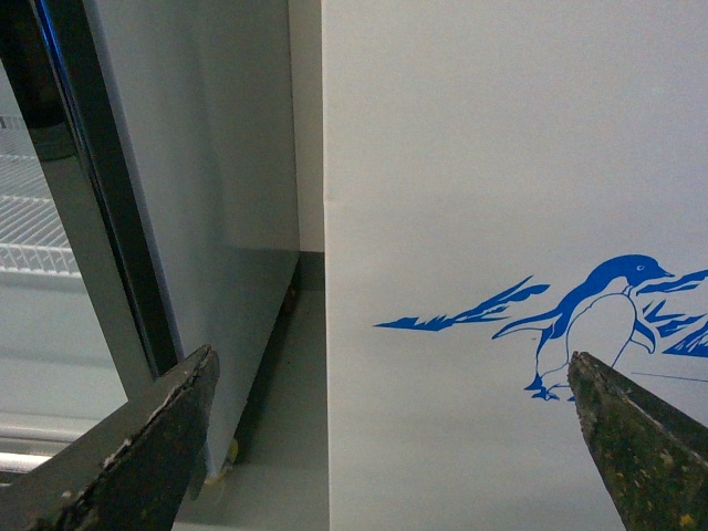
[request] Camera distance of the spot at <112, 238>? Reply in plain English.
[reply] Around 321 mm.
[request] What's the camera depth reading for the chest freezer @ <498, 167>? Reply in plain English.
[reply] Approximately 242 mm.
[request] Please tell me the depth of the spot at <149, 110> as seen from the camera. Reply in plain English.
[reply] I'd say 343 mm.
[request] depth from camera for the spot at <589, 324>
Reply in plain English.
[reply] I'd estimate 297 mm.
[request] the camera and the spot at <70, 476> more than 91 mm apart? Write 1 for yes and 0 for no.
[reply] 0
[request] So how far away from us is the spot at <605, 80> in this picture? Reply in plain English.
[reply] 214 mm.
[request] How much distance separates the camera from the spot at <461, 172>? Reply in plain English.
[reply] Its depth is about 244 mm.
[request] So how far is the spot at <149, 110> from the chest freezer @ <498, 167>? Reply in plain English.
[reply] I get 269 mm.
